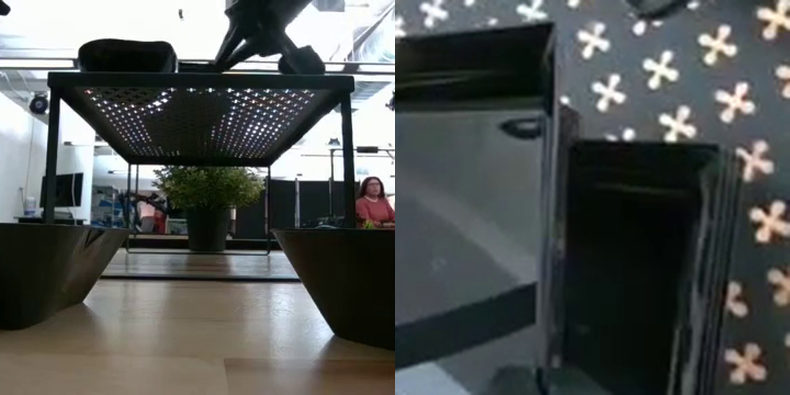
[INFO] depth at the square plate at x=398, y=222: 133 millimeters
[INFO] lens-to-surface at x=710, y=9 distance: 168 millimeters
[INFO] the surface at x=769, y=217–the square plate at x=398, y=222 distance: 65 millimeters
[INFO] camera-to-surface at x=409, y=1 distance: 203 millimeters
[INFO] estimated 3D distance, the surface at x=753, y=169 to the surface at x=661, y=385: 42 millimeters
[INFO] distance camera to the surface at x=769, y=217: 158 millimeters
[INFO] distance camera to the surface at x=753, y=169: 161 millimeters
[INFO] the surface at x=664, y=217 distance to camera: 153 millimeters
